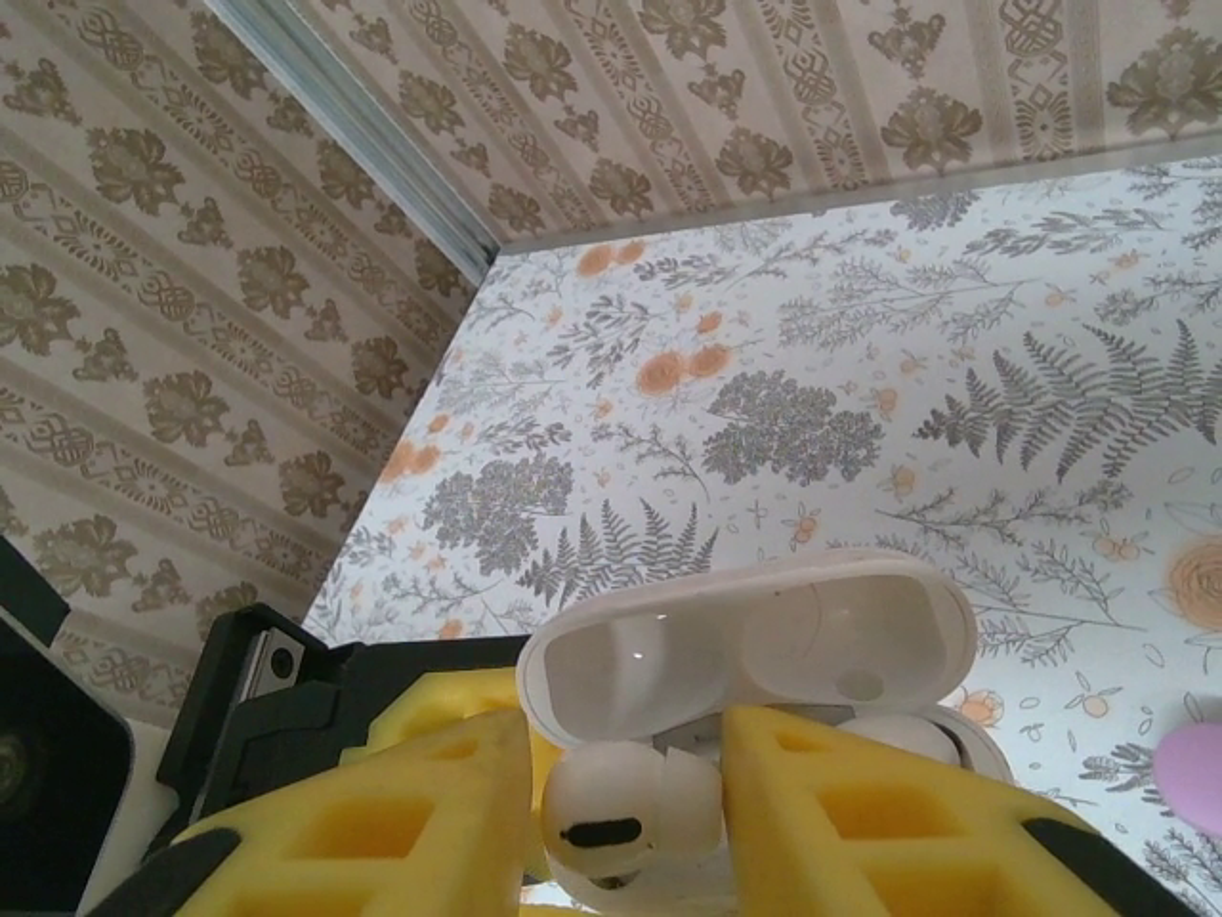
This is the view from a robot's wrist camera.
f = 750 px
(1) Need to know how long the white earbud is before moving on. Tell me briefly.
Solution: 2.1 cm.
(2) camera to the white earbud distance pls
Tell me briefly.
Solution: Roughly 8.6 cm from the viewpoint.
(3) To grasp the white earbud, what opening width is needed? Tell me briefly.
Solution: Probably around 1.5 cm.
